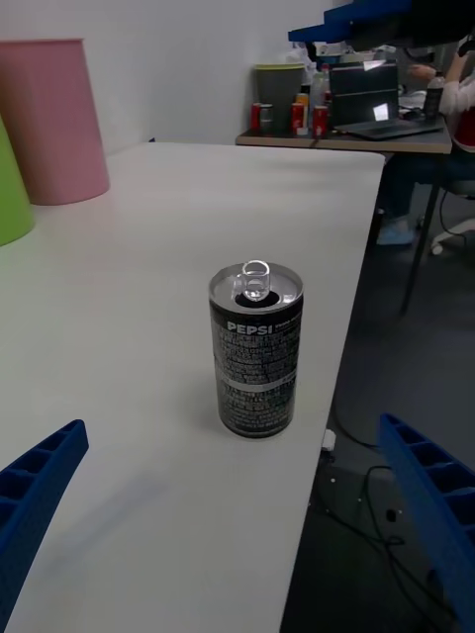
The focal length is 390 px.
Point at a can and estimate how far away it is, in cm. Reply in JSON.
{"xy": [256, 319], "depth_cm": 19.7}
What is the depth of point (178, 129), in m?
1.137
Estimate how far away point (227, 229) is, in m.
0.531
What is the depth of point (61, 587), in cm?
18.6
